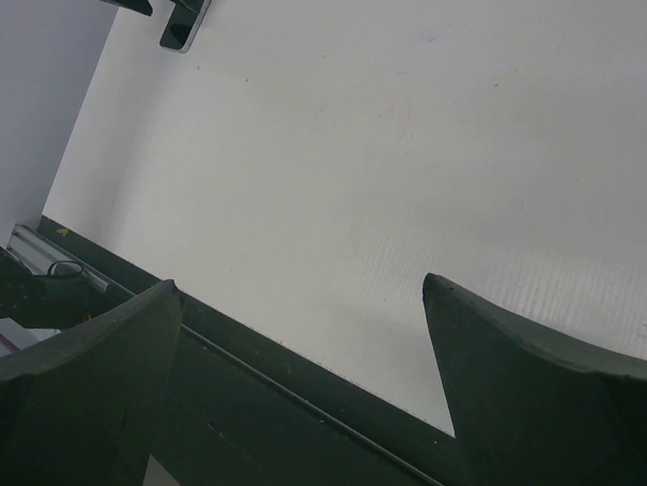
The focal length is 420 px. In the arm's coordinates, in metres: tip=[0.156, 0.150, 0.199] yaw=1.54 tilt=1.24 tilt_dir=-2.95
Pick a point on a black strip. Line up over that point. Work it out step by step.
Black strip: at (422, 445)
Going straight down, the gripper lands at: (446, 321)
Offset right in the picture: about -0.025 m
Offset up in the picture: about -0.085 m
Picture right, in the arm's axes = (cos(yaw), sin(yaw)) = (cos(1.54), sin(1.54)) = (0.031, 1.000)
Picture up, in the arm's axes = (-sin(yaw), cos(yaw)) = (-1.000, 0.031)
Move = offset right * picture right + offset up * picture up = -0.025 * (0.031, 1.000) + (-0.085) * (-1.000, 0.031) = (0.084, -0.028) m
Goal = tip + move = (0.156, 0.150) + (0.084, -0.028) = (0.240, 0.122) m
Distance to move = sqrt(0.084^2 + (-0.028)^2) = 0.089 m
Already lined up (within 0.02 m)? 0.089 >= 0.02, so no
